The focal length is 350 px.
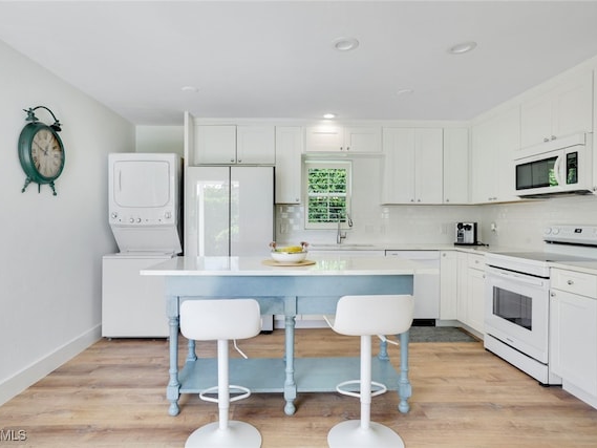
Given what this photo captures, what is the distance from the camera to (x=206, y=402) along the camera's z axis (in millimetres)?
2361

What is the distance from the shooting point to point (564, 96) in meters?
2.82

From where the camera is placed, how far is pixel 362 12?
78.5 inches

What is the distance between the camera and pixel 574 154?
2695mm

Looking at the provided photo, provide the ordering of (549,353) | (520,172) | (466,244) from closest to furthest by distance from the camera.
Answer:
(549,353) < (520,172) < (466,244)

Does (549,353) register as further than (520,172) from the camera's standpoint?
No

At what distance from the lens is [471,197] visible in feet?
13.9

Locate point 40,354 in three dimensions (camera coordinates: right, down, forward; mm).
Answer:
(-2010, 1012, 2664)

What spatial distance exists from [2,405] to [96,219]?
5.70ft

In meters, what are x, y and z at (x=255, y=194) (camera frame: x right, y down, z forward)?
(-0.47, -0.32, 3.75)

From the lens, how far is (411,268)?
7.03 ft

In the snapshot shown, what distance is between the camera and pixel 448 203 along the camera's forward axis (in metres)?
4.25

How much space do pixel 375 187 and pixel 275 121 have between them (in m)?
1.53

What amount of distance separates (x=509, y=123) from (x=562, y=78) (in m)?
0.68

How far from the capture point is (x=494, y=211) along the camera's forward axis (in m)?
4.27

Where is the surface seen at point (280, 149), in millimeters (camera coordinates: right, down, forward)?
(-215, -881, 4125)

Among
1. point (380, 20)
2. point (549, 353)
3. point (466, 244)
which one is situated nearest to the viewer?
point (380, 20)

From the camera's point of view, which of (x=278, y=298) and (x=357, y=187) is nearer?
(x=278, y=298)

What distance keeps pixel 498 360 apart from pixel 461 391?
82cm

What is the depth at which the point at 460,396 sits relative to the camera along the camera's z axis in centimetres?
247

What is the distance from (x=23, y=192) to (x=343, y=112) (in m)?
3.02

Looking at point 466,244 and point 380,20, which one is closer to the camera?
point 380,20

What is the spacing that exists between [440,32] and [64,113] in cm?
301
